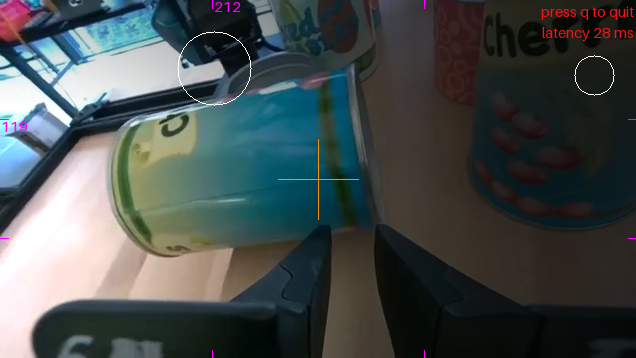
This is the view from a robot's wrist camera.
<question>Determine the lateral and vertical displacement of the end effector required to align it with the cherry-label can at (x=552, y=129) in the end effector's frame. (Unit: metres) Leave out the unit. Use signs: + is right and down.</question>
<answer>0.06, -0.04</answer>
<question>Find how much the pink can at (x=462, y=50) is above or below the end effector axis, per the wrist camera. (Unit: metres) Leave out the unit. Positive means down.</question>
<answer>-0.06</answer>
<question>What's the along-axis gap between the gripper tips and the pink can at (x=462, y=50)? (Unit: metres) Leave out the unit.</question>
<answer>0.08</answer>
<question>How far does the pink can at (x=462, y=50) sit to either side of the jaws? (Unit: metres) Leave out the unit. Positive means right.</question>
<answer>0.06</answer>
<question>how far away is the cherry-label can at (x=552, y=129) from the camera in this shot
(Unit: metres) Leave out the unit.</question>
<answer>0.10</answer>
